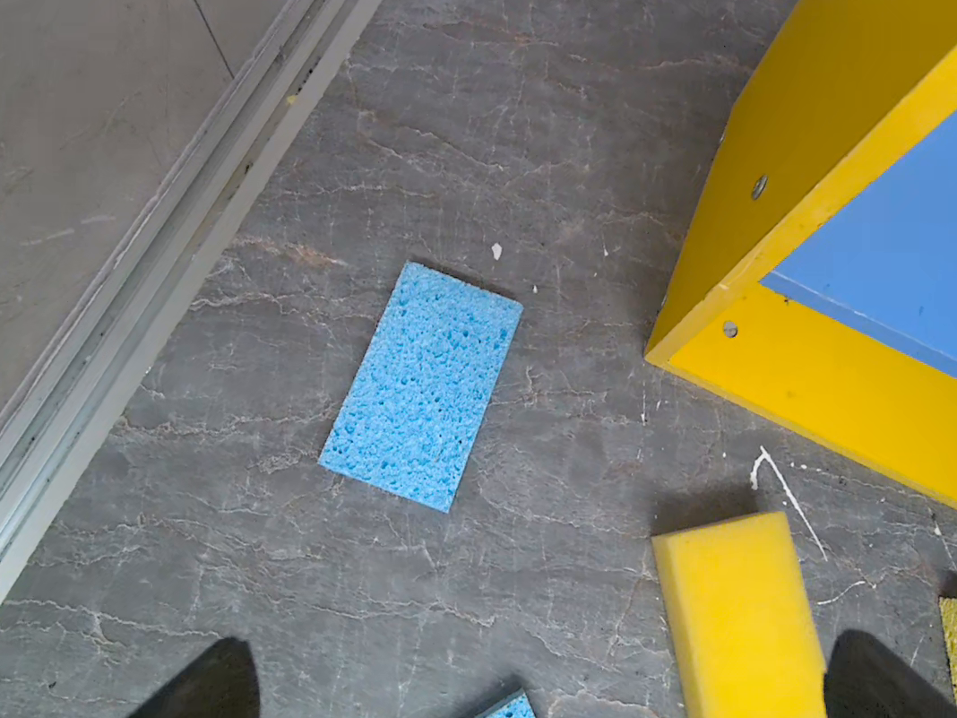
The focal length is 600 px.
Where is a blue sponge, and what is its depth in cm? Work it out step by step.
Position in the image: (418, 398)
Endpoints: (382, 489), (460, 281)
Size in pixels = √((460 − 382)² + (489 − 281)²) = 222 px
True size ≈ 12.0 cm
Distance = focal length × true size ÷ size in pixels = 600 × 12.0 ÷ 222 = 32.4 cm
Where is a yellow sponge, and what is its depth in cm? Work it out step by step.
Position in the image: (746, 644)
Endpoints: (675, 650), (811, 620)
Size in pixels = √((811 − 675)² + (650 − 620)²) = 139 px
True size ≈ 7.3 cm
Distance = focal length × true size ÷ size in pixels = 600 × 7.3 ÷ 139 = 31.5 cm
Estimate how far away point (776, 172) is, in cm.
24.6
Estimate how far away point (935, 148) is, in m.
0.270
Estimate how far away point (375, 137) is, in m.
0.400
